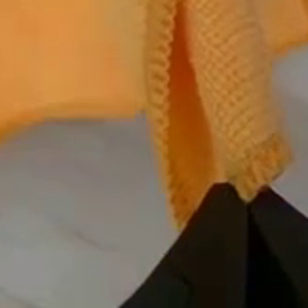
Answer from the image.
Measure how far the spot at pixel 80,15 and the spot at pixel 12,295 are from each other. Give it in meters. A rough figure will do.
about 0.13 m

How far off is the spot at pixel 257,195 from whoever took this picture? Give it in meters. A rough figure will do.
about 0.10 m

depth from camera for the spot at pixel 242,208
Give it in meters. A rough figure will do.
about 0.09 m

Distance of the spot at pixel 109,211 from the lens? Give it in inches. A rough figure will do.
about 10 in

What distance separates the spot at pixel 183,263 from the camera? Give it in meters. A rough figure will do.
about 0.07 m

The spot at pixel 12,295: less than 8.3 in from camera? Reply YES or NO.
NO

